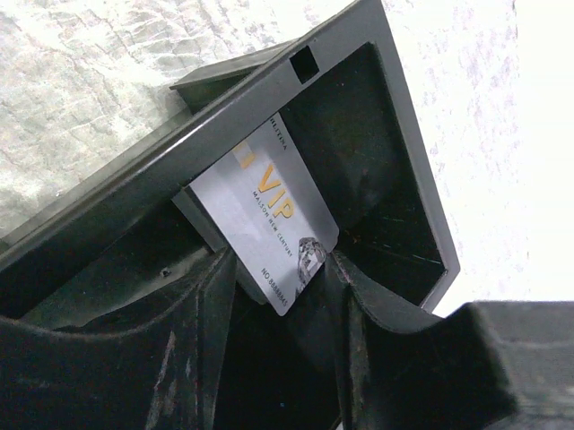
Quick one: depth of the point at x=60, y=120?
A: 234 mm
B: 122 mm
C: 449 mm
B

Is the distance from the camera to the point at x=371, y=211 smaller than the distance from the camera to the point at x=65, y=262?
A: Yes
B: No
B

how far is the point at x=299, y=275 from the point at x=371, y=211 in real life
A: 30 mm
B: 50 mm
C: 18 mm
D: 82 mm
B

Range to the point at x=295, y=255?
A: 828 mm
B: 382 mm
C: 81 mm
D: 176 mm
D

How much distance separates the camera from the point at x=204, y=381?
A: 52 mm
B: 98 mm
B

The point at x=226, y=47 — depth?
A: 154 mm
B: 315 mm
A

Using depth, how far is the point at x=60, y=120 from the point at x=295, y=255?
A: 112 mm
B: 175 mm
A

